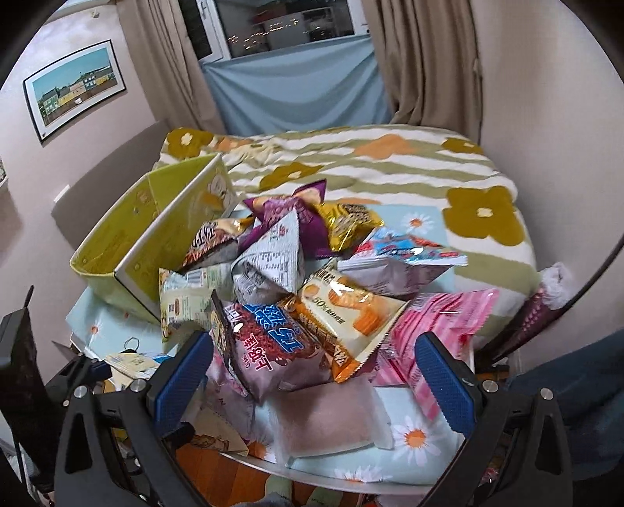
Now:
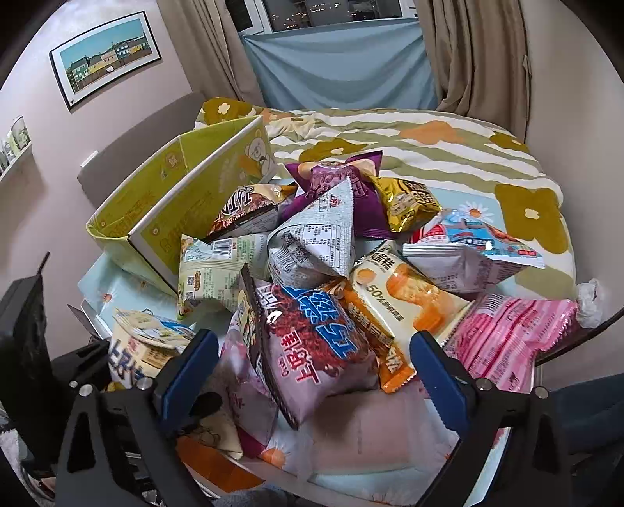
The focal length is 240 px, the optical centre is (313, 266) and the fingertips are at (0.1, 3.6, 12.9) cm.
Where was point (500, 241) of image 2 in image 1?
[422, 248]
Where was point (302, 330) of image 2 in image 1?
[258, 334]
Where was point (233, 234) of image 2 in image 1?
[203, 265]
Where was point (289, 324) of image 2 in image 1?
[248, 331]
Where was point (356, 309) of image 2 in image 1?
[305, 317]
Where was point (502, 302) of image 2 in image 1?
[428, 299]
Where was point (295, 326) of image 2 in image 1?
[253, 332]
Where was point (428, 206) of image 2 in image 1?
[364, 225]
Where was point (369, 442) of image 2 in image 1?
[331, 426]
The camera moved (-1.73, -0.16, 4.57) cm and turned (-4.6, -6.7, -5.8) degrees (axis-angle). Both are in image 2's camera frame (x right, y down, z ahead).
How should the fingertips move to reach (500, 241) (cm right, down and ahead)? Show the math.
Same point in image 1: (422, 248)
Lens distortion: too large to triangulate
Depth ≈ 13.7 cm
Right of the camera ≈ 13.9 cm
Down from the camera ≈ -1.9 cm
From the fingertips = (right, down, depth) − fingertips = (13.9, -1.9, 13.7) − (0.1, 3.6, 12.9) = (13.8, -5.5, 0.8) cm
Between the fingers? no
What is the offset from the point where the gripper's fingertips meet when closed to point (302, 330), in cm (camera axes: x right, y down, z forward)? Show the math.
Same point in image 1: (258, 334)
Lens distortion: too large to triangulate
Depth ≈ 12.1 cm
Right of the camera = (x − centre x) × depth ÷ focal length = (302 − 313) × 12.1 ÷ 240 = -0.6 cm
Down from the camera = (y − centre y) × depth ÷ focal length = (330 − 266) × 12.1 ÷ 240 = 3.2 cm
From the fingertips = (right, down, depth) − fingertips = (-0.6, 3.2, 12.1) − (0.1, 3.6, 12.9) = (-0.7, -0.4, -0.8) cm
Between the fingers? yes
